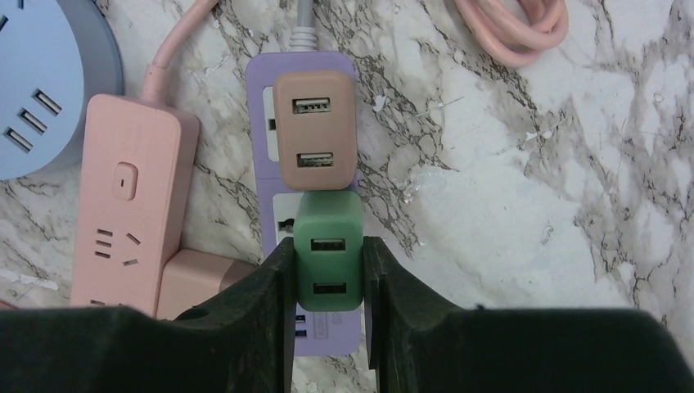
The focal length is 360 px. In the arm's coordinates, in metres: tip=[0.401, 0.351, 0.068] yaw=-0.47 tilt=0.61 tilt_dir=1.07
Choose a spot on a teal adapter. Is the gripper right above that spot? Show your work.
Teal adapter: pixel (328, 224)
Where the gripper would land: (333, 242)
Error right in the picture ≈ -0.002 m
Error up in the picture ≈ 0.015 m
Picture right, in the arm's axes = (cos(yaw), sin(yaw)) = (cos(-0.47), sin(-0.47)) = (0.892, -0.453)
Picture up, in the arm's axes = (-sin(yaw), cos(yaw)) = (0.453, 0.892)
Move = error right × picture right + error up × picture up = -0.002 × (0.892, -0.453) + 0.015 × (0.453, 0.892) = (0.005, 0.014) m
Goal = tip + move = (0.401, 0.351) + (0.005, 0.014) = (0.406, 0.365) m
Distance to move = √(0.005² + 0.014²) = 0.015 m
Lined up (within 0.02 m)? 0.015 < 0.02, so yes
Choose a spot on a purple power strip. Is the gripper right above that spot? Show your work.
Purple power strip: pixel (328, 329)
Where the gripper would land: (333, 242)
Error right in the picture ≈ -0.004 m
Error up in the picture ≈ -0.063 m
Picture right, in the arm's axes = (cos(yaw), sin(yaw)) = (cos(-0.47), sin(-0.47)) = (0.892, -0.453)
Picture up, in the arm's axes = (-sin(yaw), cos(yaw)) = (0.453, 0.892)
Move = error right × picture right + error up × picture up = -0.004 × (0.892, -0.453) + (-0.063) × (0.453, 0.892) = (-0.032, -0.054) m
Goal = tip + move = (0.401, 0.351) + (-0.032, -0.054) = (0.369, 0.297) m
Distance to move = √((-0.032)² + (-0.054)²) = 0.063 m
Lined up (within 0.02 m)? 0.063 ≥ 0.02, so no
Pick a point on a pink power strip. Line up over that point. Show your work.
Pink power strip: pixel (141, 134)
Where the gripper would land: (333, 242)
Error right in the picture ≈ -0.089 m
Error up in the picture ≈ 0.043 m
Picture right, in the arm's axes = (cos(yaw), sin(yaw)) = (cos(-0.47), sin(-0.47)) = (0.892, -0.453)
Picture up, in the arm's axes = (-sin(yaw), cos(yaw)) = (0.453, 0.892)
Move = error right × picture right + error up × picture up = -0.089 × (0.892, -0.453) + 0.043 × (0.453, 0.892) = (-0.060, 0.079) m
Goal = tip + move = (0.401, 0.351) + (-0.060, 0.079) = (0.341, 0.430) m
Distance to move = √((-0.060)² + 0.079²) = 0.099 m
Lined up before the move (within 0.02 m)? 0.099 ≥ 0.02, so no
